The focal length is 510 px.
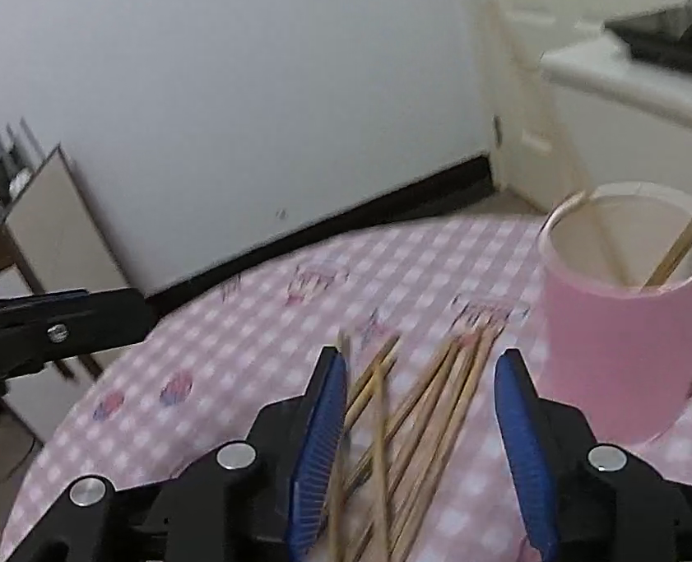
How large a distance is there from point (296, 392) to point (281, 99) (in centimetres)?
135.2

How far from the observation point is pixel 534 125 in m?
1.46

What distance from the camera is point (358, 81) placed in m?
1.55

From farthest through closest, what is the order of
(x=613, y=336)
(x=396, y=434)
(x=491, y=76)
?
(x=491, y=76) > (x=396, y=434) > (x=613, y=336)

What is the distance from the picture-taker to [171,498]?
0.07 metres

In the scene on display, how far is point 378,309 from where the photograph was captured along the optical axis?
0.37 meters

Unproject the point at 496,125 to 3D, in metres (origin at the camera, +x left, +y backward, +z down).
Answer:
(-0.516, -1.654, -0.538)

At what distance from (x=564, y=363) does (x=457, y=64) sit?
63.32 inches

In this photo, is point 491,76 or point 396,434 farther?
point 491,76

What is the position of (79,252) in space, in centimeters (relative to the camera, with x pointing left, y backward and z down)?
(72.7, -124.9, -6.2)

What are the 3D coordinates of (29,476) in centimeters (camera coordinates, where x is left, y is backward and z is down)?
(25.3, -32.3, 15.6)

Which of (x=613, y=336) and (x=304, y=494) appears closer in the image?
(x=304, y=494)

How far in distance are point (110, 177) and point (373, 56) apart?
36.31 inches

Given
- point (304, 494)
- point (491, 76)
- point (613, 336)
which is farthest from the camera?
point (491, 76)

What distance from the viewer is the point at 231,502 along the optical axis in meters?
0.07

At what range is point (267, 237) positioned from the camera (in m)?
1.74

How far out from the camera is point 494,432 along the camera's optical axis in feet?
0.85

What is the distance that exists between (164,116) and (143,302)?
1.45 m

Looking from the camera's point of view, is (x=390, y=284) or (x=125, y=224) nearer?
(x=390, y=284)

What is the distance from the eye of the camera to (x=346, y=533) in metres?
0.24

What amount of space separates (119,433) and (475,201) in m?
1.63

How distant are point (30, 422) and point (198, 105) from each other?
1.03 metres

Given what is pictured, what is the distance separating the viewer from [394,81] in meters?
1.58
